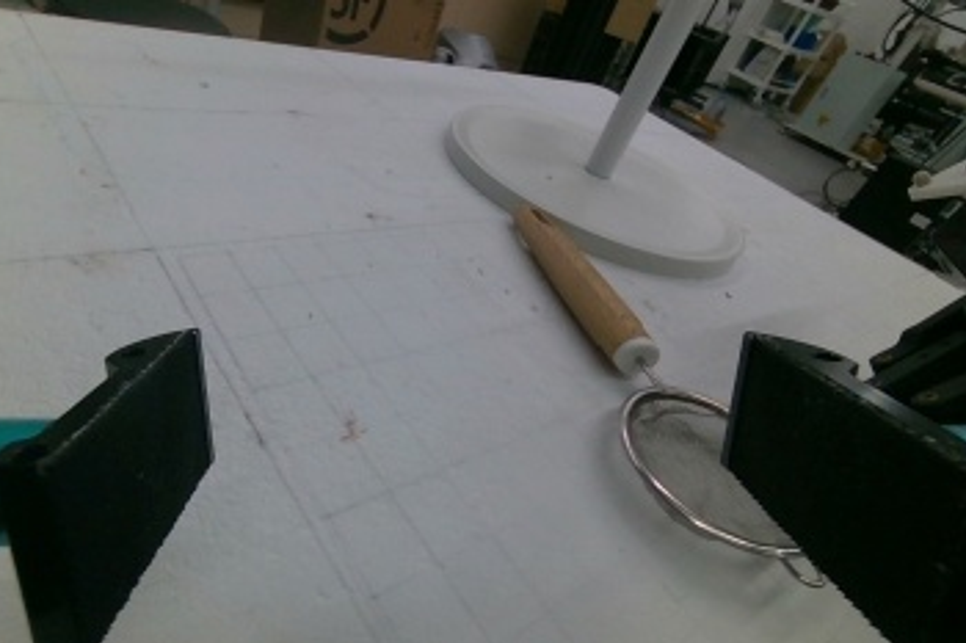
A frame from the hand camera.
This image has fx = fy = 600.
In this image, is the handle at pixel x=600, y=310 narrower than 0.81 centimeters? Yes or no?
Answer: no
